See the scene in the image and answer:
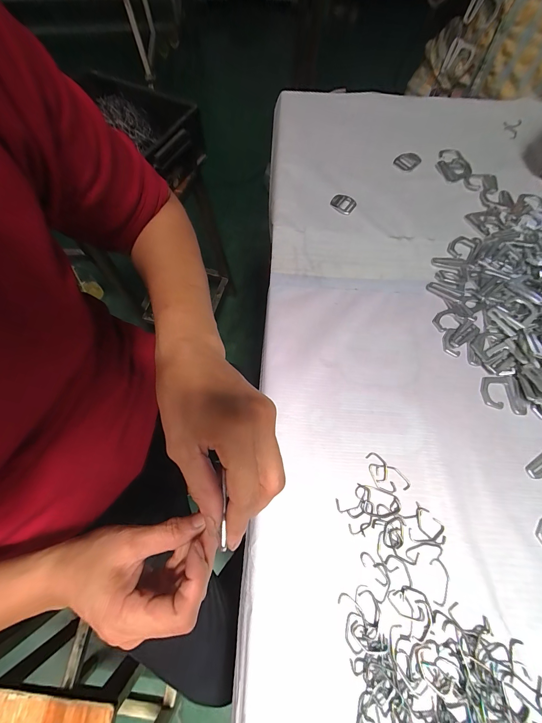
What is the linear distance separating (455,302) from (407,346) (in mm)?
108

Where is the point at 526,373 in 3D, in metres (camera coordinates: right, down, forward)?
(0.321, 0.015, 0.356)

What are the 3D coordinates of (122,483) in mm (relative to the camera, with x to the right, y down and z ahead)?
(-157, 128, 299)

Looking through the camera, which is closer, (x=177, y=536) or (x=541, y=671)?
(x=177, y=536)

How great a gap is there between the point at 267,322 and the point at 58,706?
1.890 feet

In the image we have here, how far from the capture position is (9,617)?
7.76 inches

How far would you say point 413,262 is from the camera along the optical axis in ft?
1.404

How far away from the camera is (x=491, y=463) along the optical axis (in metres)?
0.325

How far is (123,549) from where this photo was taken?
0.191 meters

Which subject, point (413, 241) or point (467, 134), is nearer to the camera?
point (413, 241)

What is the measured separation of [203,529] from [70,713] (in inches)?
16.78

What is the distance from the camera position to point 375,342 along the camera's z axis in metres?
0.373

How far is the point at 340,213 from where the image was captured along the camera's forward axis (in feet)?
1.529

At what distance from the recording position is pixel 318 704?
25.2cm

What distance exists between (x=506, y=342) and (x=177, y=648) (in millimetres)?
634

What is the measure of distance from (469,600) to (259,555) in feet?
0.685

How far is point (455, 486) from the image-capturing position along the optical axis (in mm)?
312

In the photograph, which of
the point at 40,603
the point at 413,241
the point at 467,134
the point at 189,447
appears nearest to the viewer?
the point at 189,447

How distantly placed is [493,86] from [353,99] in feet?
1.249

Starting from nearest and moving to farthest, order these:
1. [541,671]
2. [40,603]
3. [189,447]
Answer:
[189,447] < [40,603] < [541,671]

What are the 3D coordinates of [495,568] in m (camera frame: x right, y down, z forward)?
(0.228, 0.210, 0.288)

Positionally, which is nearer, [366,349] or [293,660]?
[293,660]

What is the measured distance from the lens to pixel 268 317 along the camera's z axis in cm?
38.9
